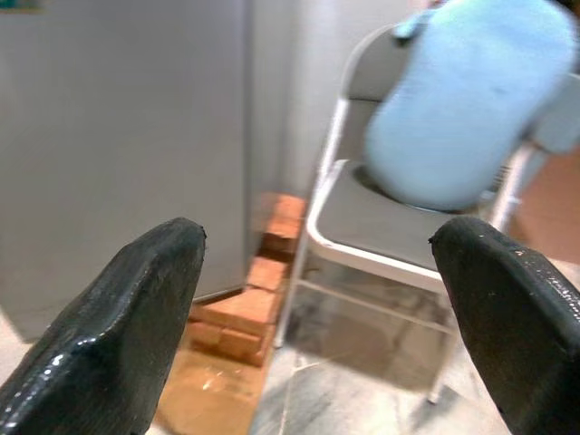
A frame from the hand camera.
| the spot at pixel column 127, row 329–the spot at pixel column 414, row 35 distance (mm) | 895 |
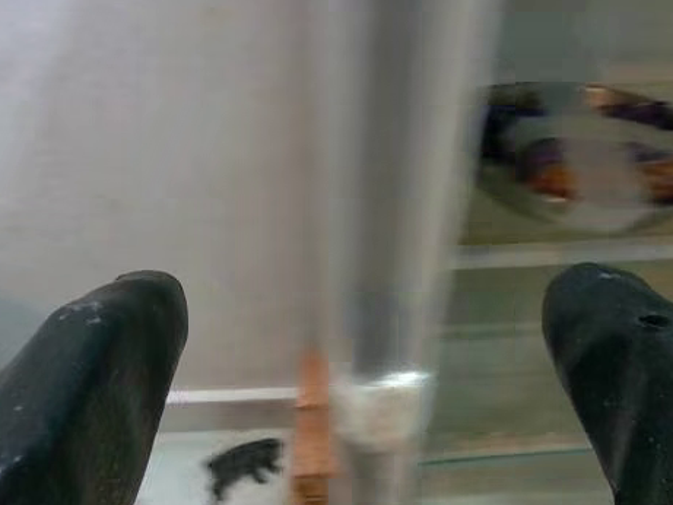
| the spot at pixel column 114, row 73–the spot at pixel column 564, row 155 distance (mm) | 438 |
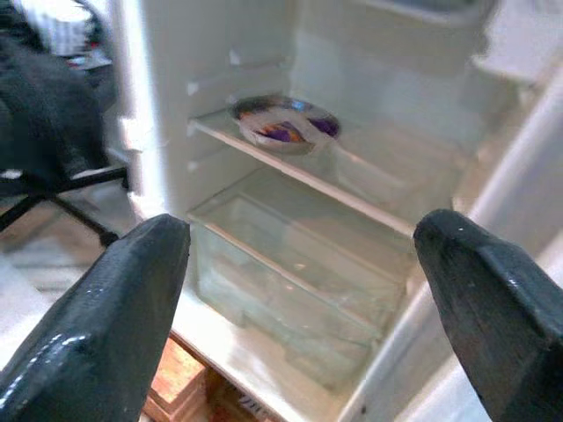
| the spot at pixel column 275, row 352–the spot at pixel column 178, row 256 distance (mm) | 613 |
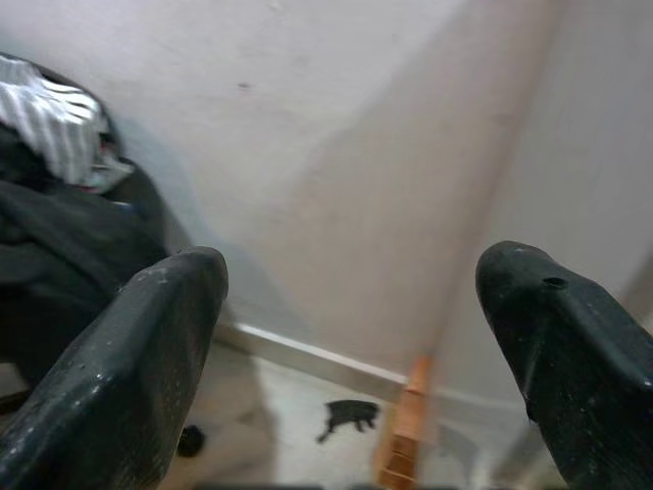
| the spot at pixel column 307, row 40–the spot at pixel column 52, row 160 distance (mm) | 393 |
